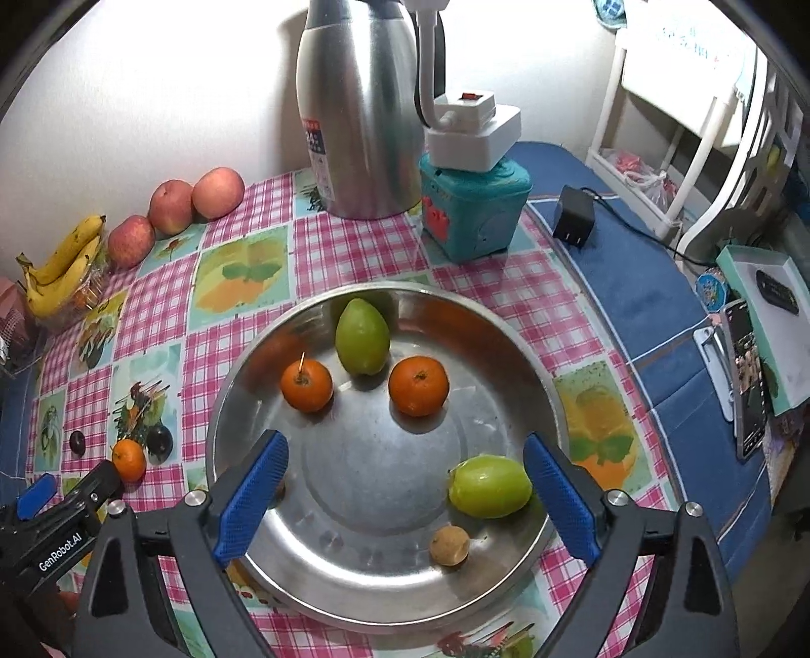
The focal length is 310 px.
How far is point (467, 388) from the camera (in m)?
0.220
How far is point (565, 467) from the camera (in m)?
0.082
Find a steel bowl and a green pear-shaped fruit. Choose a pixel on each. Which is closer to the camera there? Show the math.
Steel bowl: pixel (338, 549), depth ≈ 17.0 cm
Green pear-shaped fruit: pixel (361, 336), depth ≈ 20.5 cm
Depths: 17.0 < 20.5
Closer: steel bowl
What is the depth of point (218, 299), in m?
0.269
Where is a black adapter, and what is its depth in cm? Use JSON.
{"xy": [575, 206], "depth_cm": 26.8}
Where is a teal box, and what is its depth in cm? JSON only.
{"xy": [471, 213], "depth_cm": 22.4}
